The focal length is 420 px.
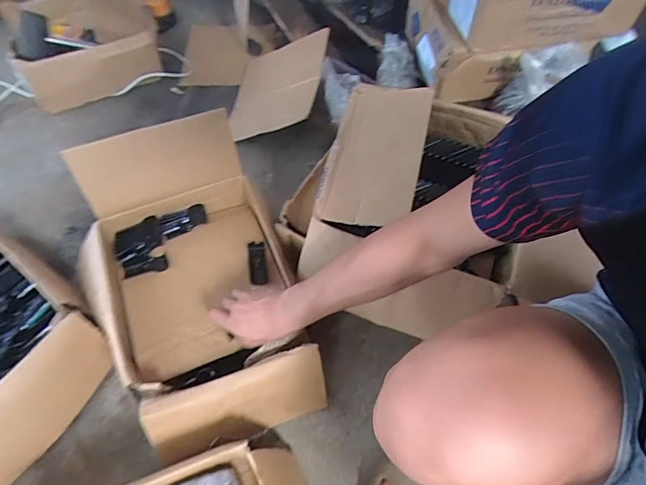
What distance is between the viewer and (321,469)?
65.0 cm

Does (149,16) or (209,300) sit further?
(149,16)

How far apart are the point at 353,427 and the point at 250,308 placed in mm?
270

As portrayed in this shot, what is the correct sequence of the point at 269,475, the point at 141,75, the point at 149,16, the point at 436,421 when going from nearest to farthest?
the point at 436,421
the point at 269,475
the point at 141,75
the point at 149,16

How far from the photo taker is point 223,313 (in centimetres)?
64.5

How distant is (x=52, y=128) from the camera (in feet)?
3.613

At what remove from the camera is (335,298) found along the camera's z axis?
1.764 feet

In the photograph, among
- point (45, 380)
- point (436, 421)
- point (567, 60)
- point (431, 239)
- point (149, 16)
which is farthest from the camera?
point (149, 16)

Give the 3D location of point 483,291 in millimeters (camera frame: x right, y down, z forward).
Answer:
(235, 72, 621)

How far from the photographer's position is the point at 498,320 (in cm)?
33.6

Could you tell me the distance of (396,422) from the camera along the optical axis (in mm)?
303

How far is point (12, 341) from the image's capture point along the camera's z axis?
2.123 feet

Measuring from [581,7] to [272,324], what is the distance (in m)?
0.728

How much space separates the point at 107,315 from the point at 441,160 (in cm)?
60.8

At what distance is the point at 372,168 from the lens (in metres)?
0.670

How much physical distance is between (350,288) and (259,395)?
0.765ft

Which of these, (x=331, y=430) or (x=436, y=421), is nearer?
(x=436, y=421)

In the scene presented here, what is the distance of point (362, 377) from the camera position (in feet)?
2.419

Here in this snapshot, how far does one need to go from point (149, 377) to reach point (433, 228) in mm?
486

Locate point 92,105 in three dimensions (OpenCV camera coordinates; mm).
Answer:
(-605, -360, 1109)

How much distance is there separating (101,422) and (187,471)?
0.238 metres

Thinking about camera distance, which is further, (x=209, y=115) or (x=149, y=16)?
(x=149, y=16)

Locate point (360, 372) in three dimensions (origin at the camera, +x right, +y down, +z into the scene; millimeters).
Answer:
(66, 229, 743)
